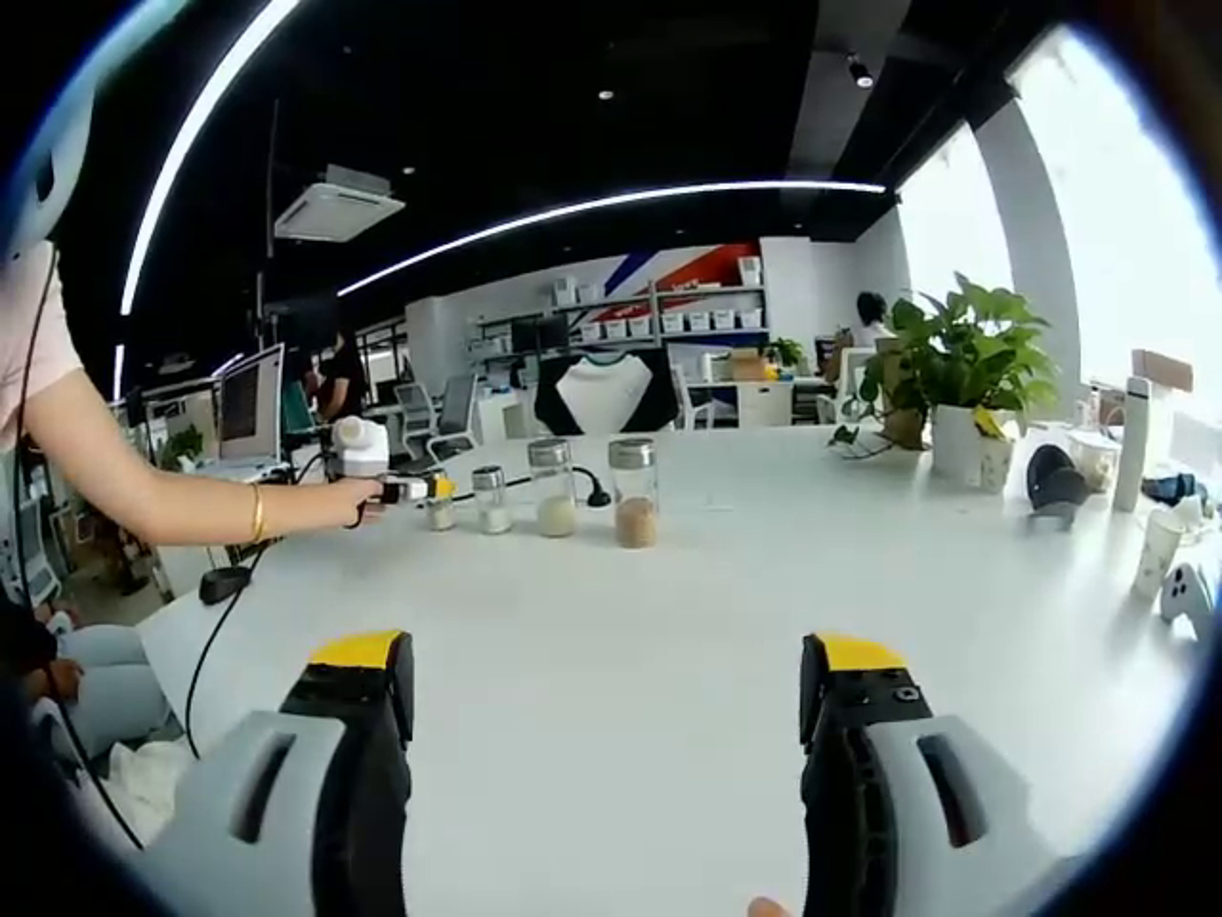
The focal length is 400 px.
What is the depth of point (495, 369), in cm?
550.0
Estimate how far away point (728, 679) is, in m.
0.240
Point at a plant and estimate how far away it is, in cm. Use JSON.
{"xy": [783, 352], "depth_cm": 288.1}
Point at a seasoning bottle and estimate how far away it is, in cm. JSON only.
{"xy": [548, 457], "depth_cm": 48.8}
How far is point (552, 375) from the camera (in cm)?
133.9
